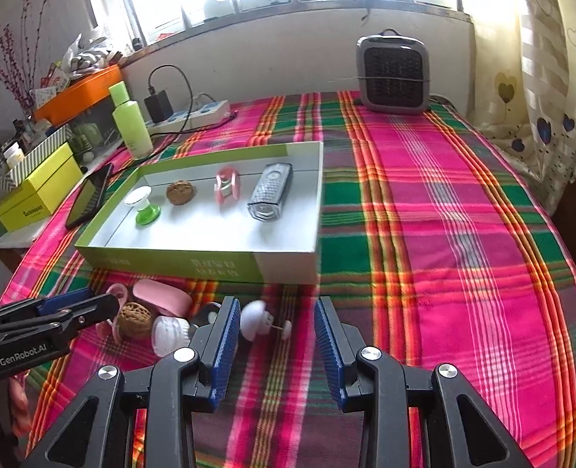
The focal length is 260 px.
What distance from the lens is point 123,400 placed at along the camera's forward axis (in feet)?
0.185

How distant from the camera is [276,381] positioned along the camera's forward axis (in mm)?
135

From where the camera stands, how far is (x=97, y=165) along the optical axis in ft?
1.601

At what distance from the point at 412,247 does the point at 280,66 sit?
0.555 m

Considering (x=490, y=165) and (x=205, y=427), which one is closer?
(x=205, y=427)

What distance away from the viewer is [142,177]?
30.8 cm

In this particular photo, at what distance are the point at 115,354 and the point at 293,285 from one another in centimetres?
15.1

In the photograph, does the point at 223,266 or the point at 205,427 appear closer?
the point at 205,427

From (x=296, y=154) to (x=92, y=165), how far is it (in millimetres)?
551

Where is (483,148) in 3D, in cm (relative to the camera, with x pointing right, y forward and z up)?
(27.5, 27.7, 12.1)

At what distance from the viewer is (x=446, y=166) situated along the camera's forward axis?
0.254 metres

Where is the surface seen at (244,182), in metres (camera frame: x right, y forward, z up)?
(-0.048, 0.283, 0.057)

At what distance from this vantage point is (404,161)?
26.9cm

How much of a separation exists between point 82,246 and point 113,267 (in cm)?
4.1

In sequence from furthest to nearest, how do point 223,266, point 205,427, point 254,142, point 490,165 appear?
1. point 254,142
2. point 490,165
3. point 223,266
4. point 205,427

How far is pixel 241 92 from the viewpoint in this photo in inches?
23.28

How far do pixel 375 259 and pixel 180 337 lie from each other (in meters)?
0.144

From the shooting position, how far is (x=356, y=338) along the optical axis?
8.7cm

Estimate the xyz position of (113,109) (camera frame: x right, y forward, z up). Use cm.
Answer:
(-47.2, 54.0, 34.5)

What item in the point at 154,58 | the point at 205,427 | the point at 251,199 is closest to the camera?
the point at 205,427

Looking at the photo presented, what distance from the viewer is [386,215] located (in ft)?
0.697

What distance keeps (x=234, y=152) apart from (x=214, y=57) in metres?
0.454

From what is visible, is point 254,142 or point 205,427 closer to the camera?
point 205,427
